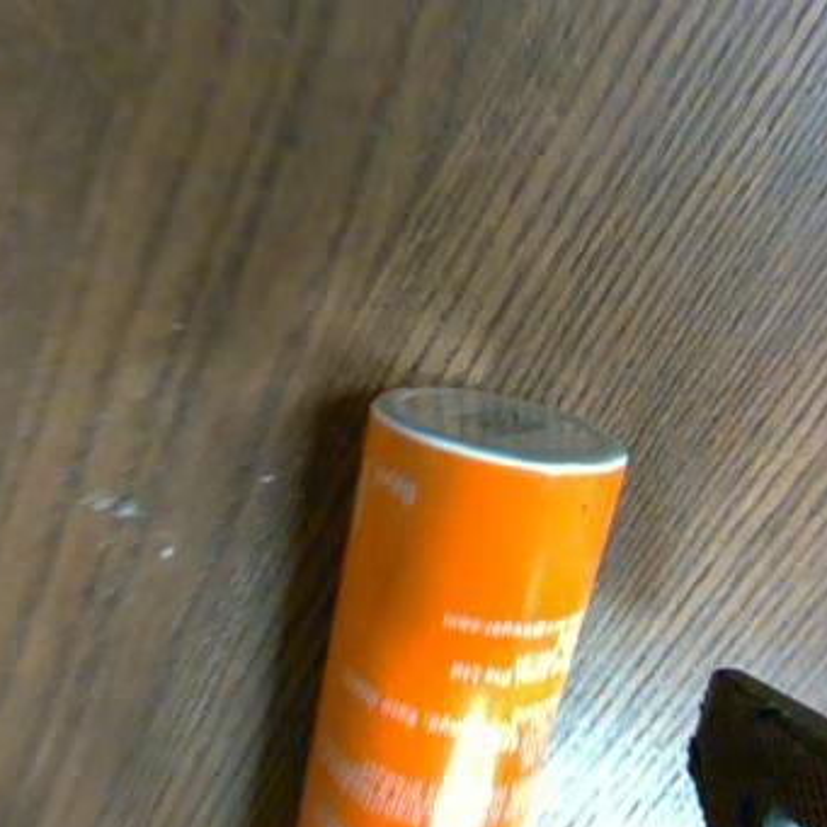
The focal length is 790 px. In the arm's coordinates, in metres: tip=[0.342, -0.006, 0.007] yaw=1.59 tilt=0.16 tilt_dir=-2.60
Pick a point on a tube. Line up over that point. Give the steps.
Tube: pixel (471, 641)
Spot straight below the gripper: (323, 716)
Error right in the picture ≈ 0.015 m
Error up in the picture ≈ 0.019 m
Picture right, in the arm's axes = (cos(yaw), sin(yaw)) = (cos(1.59), sin(1.59)) = (-0.019, 1.000)
Picture up, in the arm's axes = (-sin(yaw), cos(yaw)) = (-1.000, -0.019)
Move = error right × picture right + error up × picture up = 0.015 × (-0.019, 1.000) + 0.019 × (-1.000, -0.019) = (-0.019, 0.015) m
Target = tip + move = (0.342, -0.006) + (-0.019, 0.015) = (0.323, 0.009) m
Length of the move = √((-0.019)² + 0.015²) = 0.024 m
Lined up before the move (within 0.02 m)? 0.024 ≥ 0.02, so no
